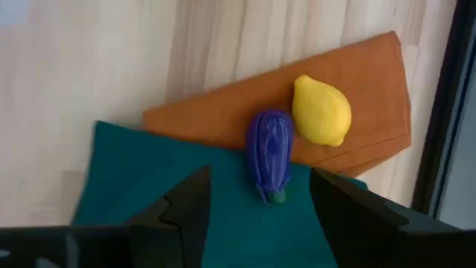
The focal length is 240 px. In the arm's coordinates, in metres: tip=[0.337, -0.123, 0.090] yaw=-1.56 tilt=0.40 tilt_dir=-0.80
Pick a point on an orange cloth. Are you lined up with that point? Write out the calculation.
Orange cloth: at (207, 119)
Where the gripper would land: (220, 153)
Error right in the picture ~ -0.010 m
Error up in the picture ~ 0.025 m
Picture right, in the arm's axes = (cos(yaw), sin(yaw)) = (cos(-1.56), sin(-1.56)) = (0.011, -1.000)
Picture up, in the arm's axes = (-sin(yaw), cos(yaw)) = (1.000, 0.011)
Move = error right * picture right + error up * picture up = -0.010 * (0.011, -1.000) + 0.025 * (1.000, 0.011) = (0.025, 0.010) m
Goal = tip + move = (0.337, -0.123) + (0.025, 0.010) = (0.362, -0.113) m
Length of the move = sqrt(0.025**2 + 0.010**2) = 0.027 m
Lined up (within 0.02 m)? 0.027 >= 0.02, so no
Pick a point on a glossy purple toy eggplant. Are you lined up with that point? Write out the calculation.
Glossy purple toy eggplant: at (270, 134)
Where the gripper would land: (220, 153)
Error right in the picture ~ 0.034 m
Error up in the picture ~ 0.015 m
Picture right, in the arm's axes = (cos(yaw), sin(yaw)) = (cos(-1.56), sin(-1.56)) = (0.011, -1.000)
Picture up, in the arm's axes = (-sin(yaw), cos(yaw)) = (1.000, 0.011)
Move = error right * picture right + error up * picture up = 0.034 * (0.011, -1.000) + 0.015 * (1.000, 0.011) = (0.015, -0.034) m
Goal = tip + move = (0.337, -0.123) + (0.015, -0.034) = (0.352, -0.157) m
Length of the move = sqrt(0.015**2 + (-0.034)**2) = 0.037 m
Lined up (within 0.02 m)? 0.037 >= 0.02, so no
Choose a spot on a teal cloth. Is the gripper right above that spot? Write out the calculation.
Teal cloth: at (263, 235)
Where the gripper would land: (220, 153)
Error right in the picture ~ 0.037 m
Error up in the picture ~ -0.071 m
Picture right, in the arm's axes = (cos(yaw), sin(yaw)) = (cos(-1.56), sin(-1.56)) = (0.011, -1.000)
Picture up, in the arm's axes = (-sin(yaw), cos(yaw)) = (1.000, 0.011)
Move = error right * picture right + error up * picture up = 0.037 * (0.011, -1.000) + (-0.071) * (1.000, 0.011) = (-0.071, -0.038) m
Goal = tip + move = (0.337, -0.123) + (-0.071, -0.038) = (0.266, -0.161) m
Length of the move = sqrt((-0.071)**2 + (-0.038)**2) = 0.081 m
Lined up (within 0.02 m)? 0.081 >= 0.02, so no
